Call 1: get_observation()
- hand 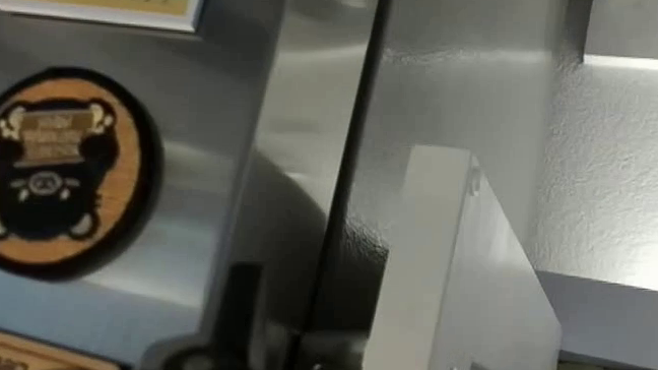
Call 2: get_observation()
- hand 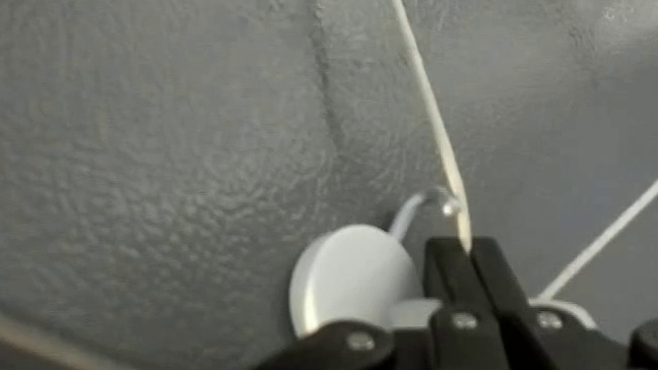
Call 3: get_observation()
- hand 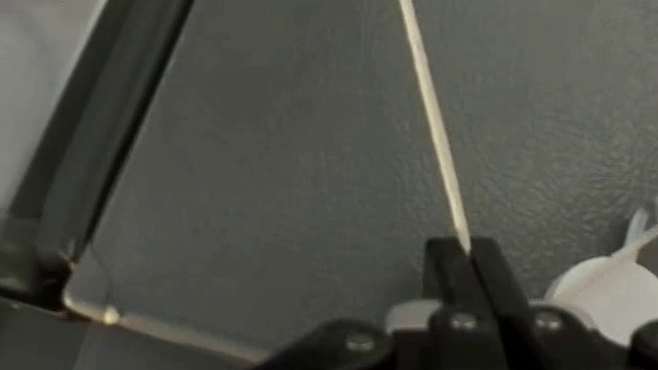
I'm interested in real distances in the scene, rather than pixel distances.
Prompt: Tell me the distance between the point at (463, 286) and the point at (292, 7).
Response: approx. 10.2 cm

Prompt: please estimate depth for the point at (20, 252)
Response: approx. 17.9 cm

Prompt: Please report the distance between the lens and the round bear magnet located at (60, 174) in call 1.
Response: approx. 20.4 cm

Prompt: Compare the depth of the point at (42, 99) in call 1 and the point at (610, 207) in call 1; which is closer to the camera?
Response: the point at (42, 99) in call 1

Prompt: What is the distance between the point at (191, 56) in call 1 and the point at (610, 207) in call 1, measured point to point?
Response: approx. 74.0 cm

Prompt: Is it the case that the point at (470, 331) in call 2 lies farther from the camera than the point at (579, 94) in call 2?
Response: no

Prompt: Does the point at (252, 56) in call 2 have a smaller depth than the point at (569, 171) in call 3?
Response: yes

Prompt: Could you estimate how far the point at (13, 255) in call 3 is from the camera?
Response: approx. 17.8 cm

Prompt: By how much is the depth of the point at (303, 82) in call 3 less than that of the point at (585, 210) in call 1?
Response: 66.0 cm

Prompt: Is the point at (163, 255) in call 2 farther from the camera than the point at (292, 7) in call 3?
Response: no

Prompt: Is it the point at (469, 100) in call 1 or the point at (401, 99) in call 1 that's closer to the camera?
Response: the point at (401, 99) in call 1

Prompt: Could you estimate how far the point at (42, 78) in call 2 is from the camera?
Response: approx. 13.5 cm

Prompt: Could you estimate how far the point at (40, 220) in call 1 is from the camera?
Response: approx. 20.1 cm

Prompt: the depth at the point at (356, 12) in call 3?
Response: approx. 20.8 cm

